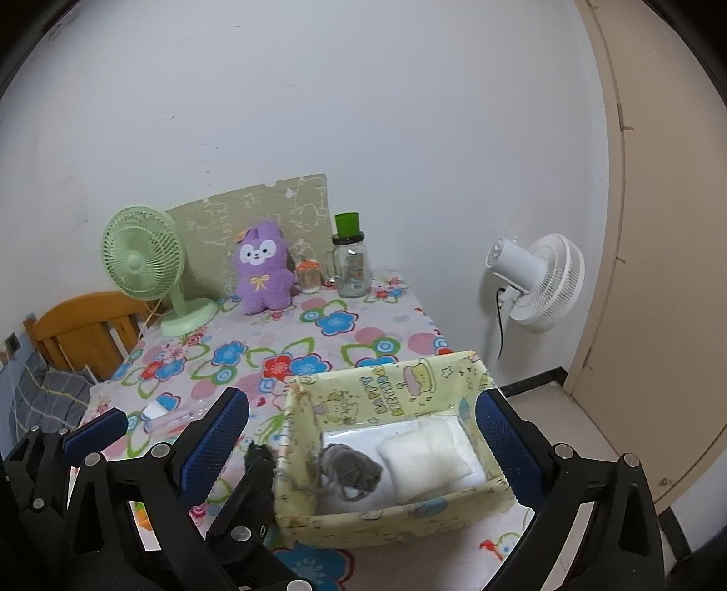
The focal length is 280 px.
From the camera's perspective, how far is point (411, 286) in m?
0.821

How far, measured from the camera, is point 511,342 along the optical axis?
1007mm

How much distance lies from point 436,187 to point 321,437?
67.0 cm

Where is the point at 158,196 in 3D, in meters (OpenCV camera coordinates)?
(-0.561, -0.318, 0.576)

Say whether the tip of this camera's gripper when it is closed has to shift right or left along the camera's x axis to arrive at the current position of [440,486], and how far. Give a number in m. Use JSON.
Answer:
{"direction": "right", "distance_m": 0.074}

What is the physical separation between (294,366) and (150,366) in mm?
348

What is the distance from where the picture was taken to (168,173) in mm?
555

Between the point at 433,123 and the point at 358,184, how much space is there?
270 mm

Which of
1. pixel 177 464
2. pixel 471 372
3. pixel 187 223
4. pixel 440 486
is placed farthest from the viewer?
pixel 187 223

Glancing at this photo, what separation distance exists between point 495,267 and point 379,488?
0.611 meters

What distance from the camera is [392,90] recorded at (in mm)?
548

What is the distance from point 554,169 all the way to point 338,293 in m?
0.826

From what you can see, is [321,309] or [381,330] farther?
[321,309]

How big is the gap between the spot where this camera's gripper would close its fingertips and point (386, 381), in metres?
0.161

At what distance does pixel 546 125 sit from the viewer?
60.9cm

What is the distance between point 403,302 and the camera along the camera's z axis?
1.986 ft

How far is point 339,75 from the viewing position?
51.4cm

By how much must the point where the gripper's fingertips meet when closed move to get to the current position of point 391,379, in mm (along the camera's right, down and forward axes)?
(30, 34, 155)

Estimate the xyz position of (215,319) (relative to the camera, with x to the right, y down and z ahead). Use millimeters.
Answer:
(-363, 19, 629)

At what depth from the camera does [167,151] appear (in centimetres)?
52.4

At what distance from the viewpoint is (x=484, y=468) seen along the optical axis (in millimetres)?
233

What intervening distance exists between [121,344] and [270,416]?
83.3 centimetres

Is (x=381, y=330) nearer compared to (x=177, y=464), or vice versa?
(x=177, y=464)

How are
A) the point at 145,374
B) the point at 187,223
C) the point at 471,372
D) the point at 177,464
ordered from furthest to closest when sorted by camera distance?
1. the point at 187,223
2. the point at 145,374
3. the point at 471,372
4. the point at 177,464

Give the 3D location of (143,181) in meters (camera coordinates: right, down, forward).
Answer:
(-0.609, -0.363, 0.543)

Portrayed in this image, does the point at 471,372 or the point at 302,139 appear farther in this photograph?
the point at 302,139

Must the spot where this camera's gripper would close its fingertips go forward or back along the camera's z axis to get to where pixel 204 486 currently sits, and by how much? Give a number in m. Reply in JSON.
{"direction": "back", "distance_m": 0.064}
